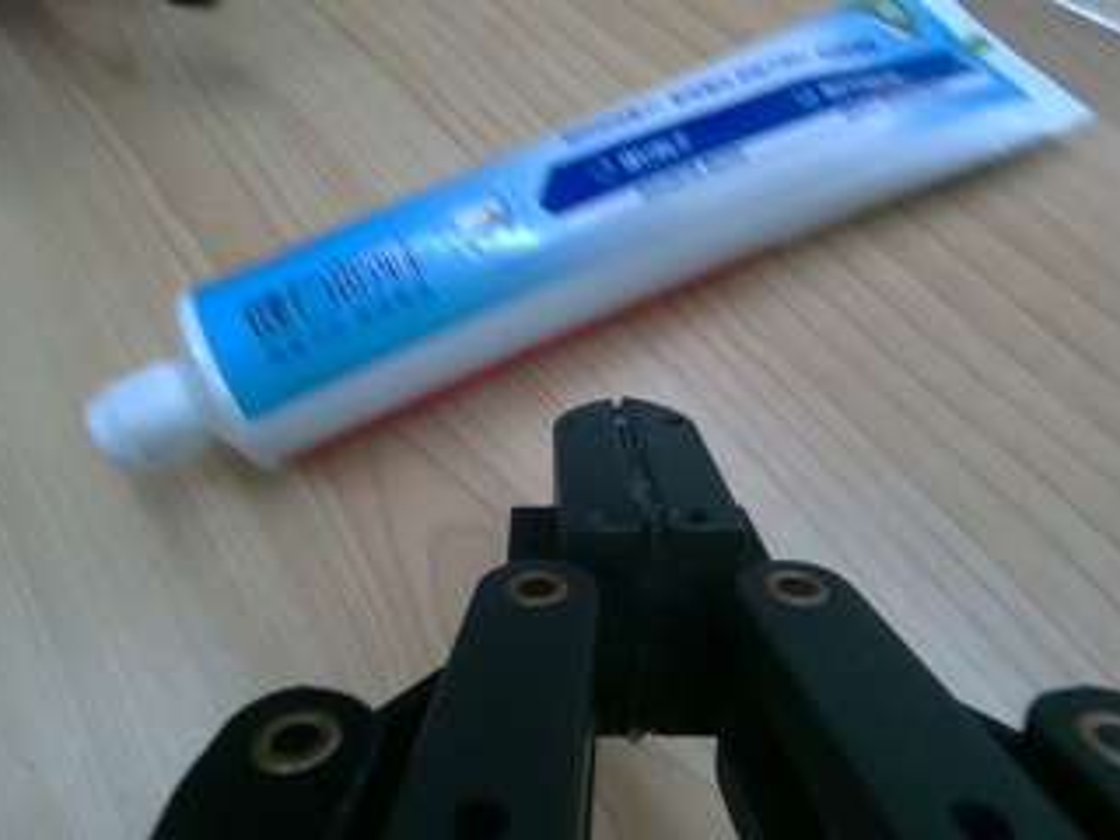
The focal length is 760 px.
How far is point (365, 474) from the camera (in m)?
0.157
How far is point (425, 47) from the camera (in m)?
0.209
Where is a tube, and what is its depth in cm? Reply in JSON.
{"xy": [565, 225], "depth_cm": 14.0}
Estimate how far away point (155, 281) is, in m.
0.184
